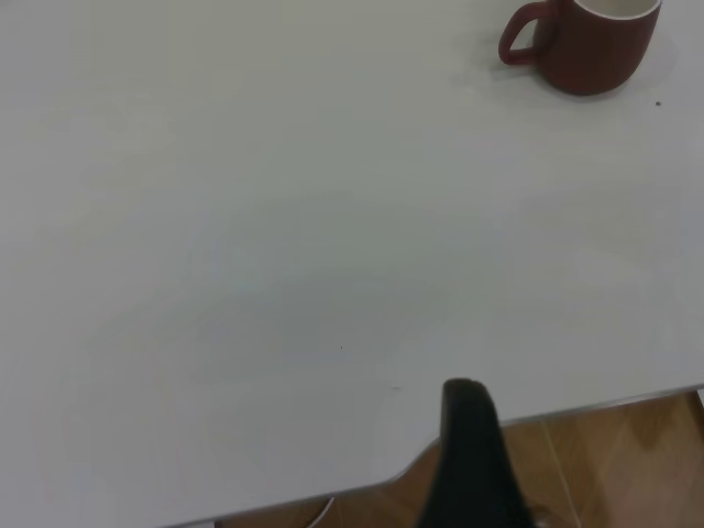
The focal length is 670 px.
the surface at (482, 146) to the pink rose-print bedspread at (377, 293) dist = no pink rose-print bedspread visible
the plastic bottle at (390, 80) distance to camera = not visible
